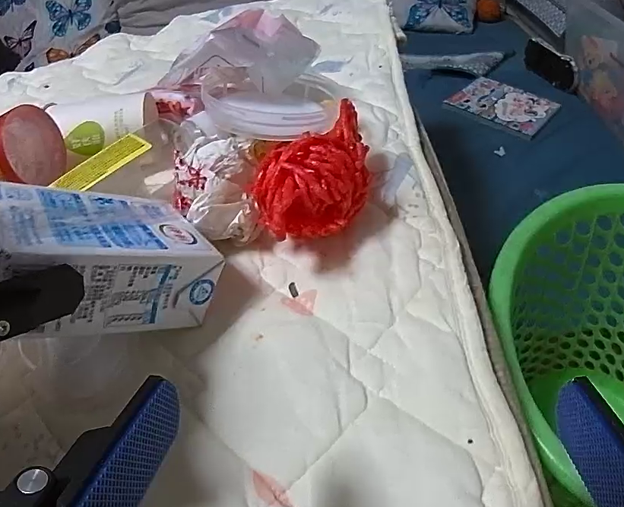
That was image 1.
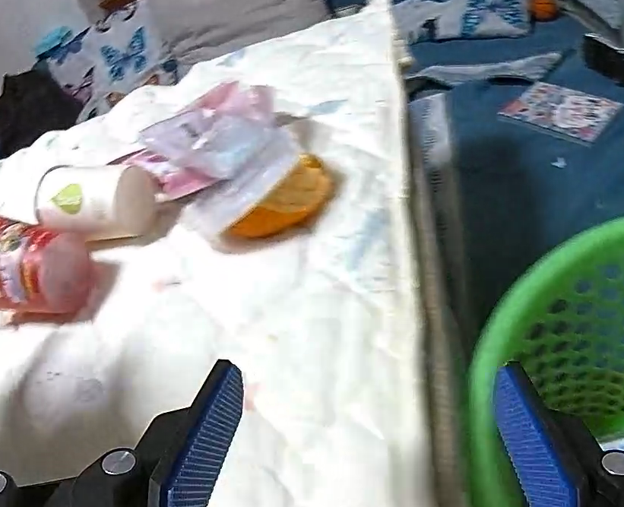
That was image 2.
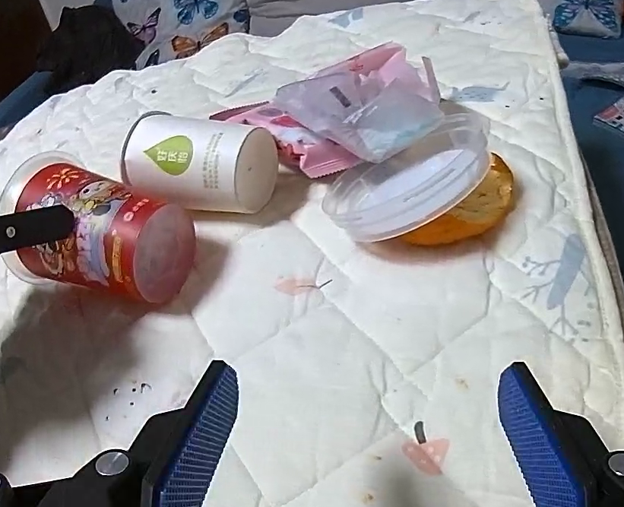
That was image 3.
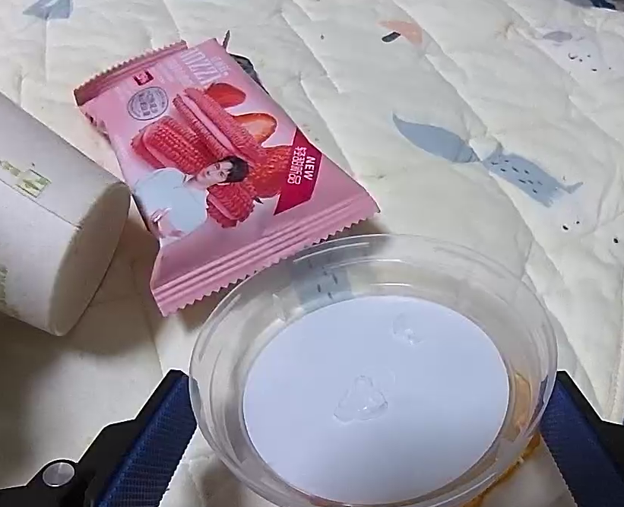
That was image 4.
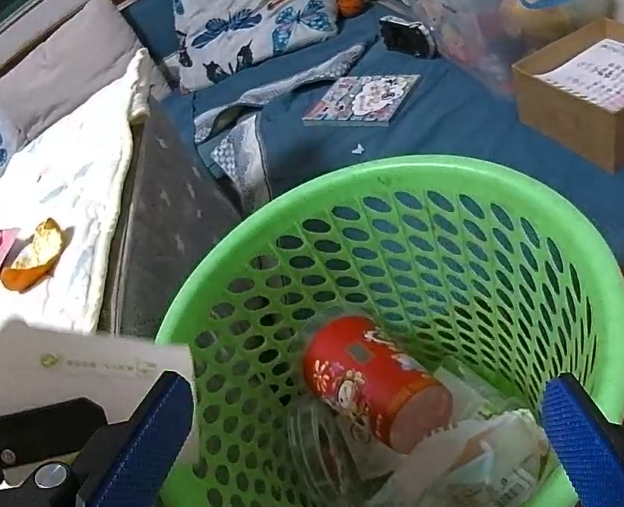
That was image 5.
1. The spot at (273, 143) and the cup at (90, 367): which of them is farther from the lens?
The spot at (273, 143)
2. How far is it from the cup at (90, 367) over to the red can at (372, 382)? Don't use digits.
Twenty centimetres
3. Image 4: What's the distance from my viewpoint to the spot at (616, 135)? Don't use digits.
Twenty-one centimetres
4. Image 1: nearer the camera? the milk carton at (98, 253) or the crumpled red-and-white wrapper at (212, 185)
The milk carton
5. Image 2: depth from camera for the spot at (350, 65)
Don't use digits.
Forty-three centimetres
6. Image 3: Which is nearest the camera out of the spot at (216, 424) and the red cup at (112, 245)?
The spot at (216, 424)
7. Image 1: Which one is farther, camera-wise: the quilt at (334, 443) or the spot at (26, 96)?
The spot at (26, 96)
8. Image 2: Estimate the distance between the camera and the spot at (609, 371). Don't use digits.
Thirty-two centimetres
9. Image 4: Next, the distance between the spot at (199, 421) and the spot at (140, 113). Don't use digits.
Eleven centimetres
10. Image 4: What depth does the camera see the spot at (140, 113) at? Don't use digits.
Sixteen centimetres
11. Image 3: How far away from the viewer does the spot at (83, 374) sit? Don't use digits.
Twenty-four centimetres
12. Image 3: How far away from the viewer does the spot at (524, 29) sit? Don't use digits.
Thirty-five centimetres
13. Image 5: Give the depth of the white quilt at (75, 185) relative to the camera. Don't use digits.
Forty-four centimetres
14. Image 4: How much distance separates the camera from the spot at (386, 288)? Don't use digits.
Fifteen centimetres
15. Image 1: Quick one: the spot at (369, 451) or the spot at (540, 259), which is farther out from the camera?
The spot at (540, 259)
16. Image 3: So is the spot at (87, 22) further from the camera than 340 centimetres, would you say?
No
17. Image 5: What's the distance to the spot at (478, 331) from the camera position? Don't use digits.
Thirty-eight centimetres
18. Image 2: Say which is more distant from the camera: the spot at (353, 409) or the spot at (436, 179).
The spot at (436, 179)
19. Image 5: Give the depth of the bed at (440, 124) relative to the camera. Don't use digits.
Seventy-seven centimetres
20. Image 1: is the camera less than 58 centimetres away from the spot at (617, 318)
Yes
